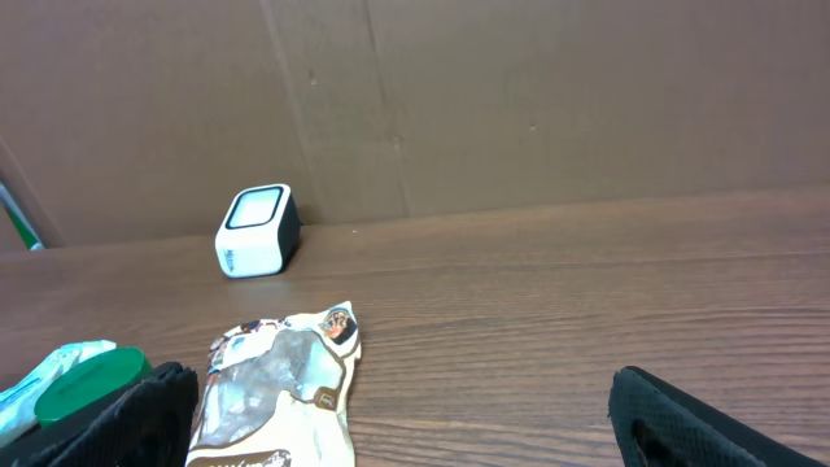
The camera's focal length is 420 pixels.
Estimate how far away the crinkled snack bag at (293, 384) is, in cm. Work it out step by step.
Actual span ~ 12.5 cm
Edges: (206, 384), (349, 384)
Span in pixels = 349 - 206 = 143 px
Depth = focal length * actual span / span in pixels = 420 * 12.5 / 143 = 36.7 cm
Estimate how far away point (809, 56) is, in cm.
46.9
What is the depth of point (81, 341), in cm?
49.8
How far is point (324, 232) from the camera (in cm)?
66.4
